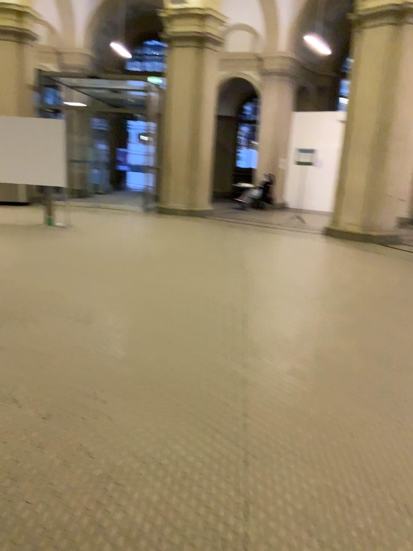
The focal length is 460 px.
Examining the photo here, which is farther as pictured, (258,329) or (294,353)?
(258,329)

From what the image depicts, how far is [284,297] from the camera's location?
189 inches

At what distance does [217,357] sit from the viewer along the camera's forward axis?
10.7 feet

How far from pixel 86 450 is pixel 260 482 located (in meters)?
0.81

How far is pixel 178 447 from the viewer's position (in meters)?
2.19

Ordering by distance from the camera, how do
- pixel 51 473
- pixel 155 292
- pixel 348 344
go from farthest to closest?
pixel 155 292 > pixel 348 344 > pixel 51 473

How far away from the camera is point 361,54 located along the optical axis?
3.10 m

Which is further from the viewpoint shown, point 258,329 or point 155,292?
point 155,292

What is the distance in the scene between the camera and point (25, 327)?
3588 mm

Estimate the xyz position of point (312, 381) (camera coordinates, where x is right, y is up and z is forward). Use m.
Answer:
(0.69, -0.72, 2.97)

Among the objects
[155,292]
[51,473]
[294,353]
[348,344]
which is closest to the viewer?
[51,473]

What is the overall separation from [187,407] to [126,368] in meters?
0.62

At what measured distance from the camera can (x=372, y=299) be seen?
16.1ft

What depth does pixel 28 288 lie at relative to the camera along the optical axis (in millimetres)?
4531

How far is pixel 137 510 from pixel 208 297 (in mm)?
2985

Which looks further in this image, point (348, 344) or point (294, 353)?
point (348, 344)

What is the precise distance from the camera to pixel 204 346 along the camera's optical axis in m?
3.45

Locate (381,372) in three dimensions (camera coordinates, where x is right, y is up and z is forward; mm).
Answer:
(1208, -710, 3160)

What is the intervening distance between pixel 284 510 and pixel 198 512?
0.35 meters

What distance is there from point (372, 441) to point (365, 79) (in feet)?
7.73

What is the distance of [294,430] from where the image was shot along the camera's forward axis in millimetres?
2402

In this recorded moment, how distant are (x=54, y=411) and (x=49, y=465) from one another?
460mm

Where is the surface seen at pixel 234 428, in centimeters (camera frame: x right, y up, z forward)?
(15, -83, 239)
